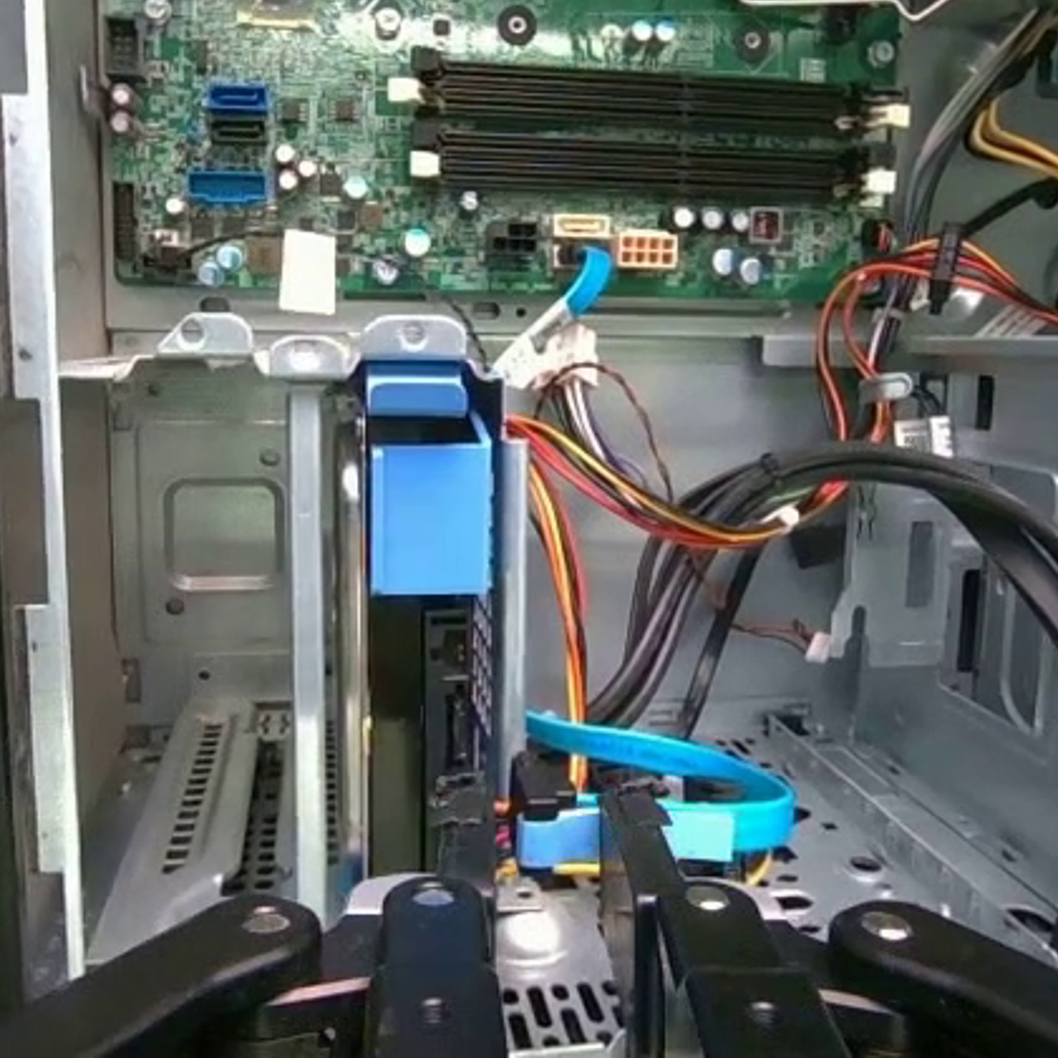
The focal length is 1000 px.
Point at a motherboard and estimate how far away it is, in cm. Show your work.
Pixel: (467, 64)
Endpoints: (101, 69), (892, 78)
Size in the image = √((892 - 101)² + (78 - 69)²) = 791 px
Real size ≈ 24.7 cm
Distance from the camera = focal length × real size / size in the image = 1000 × 24.7 / 791 = 31.2 cm
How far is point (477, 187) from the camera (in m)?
0.307
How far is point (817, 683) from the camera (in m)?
0.364
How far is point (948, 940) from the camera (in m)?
0.103
